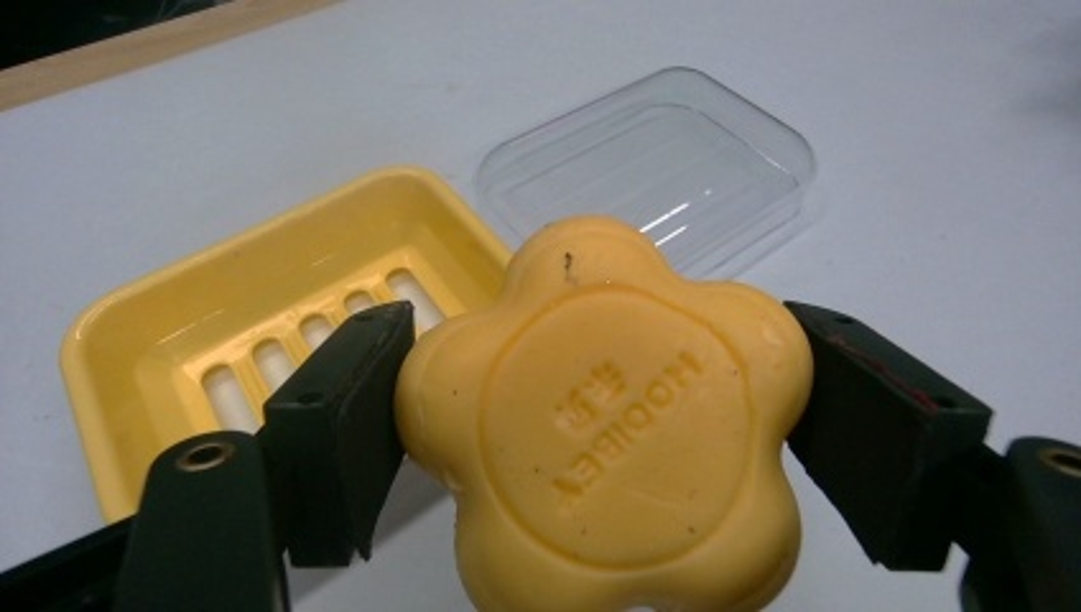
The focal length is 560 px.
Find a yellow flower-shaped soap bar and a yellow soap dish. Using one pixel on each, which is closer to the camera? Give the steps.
Yellow flower-shaped soap bar: at (602, 399), depth ≈ 6.5 cm
Yellow soap dish: at (184, 345), depth ≈ 18.7 cm
Comparison: 6.5 < 18.7
Answer: yellow flower-shaped soap bar
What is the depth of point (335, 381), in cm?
6.8
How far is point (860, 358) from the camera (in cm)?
7.3
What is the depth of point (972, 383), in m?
0.192
